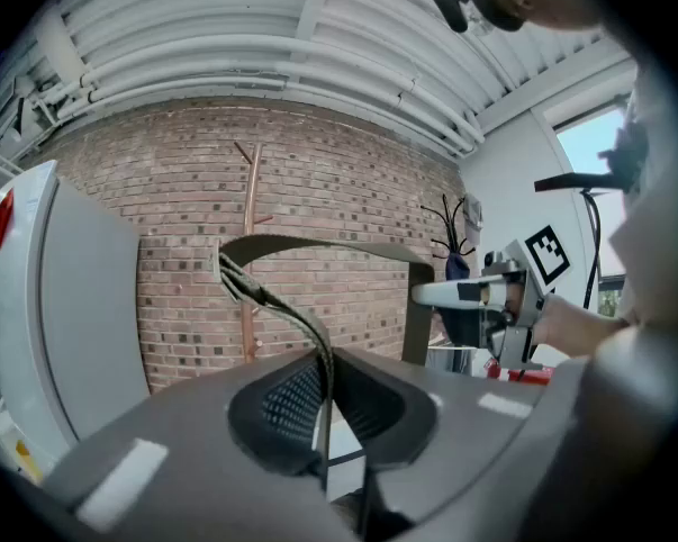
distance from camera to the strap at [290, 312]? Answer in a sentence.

The camera sees the strap at [290, 312] at a depth of 9.6cm.

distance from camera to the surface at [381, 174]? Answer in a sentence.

The camera sees the surface at [381, 174] at a depth of 109.9cm.

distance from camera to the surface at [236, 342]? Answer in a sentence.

The camera sees the surface at [236, 342] at a depth of 69.4cm.

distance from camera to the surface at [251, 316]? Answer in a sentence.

The camera sees the surface at [251, 316] at a depth of 44.2cm.

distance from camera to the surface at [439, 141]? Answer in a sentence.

The camera sees the surface at [439, 141] at a depth of 125.1cm.

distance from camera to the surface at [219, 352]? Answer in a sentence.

The camera sees the surface at [219, 352] at a depth of 65.7cm.

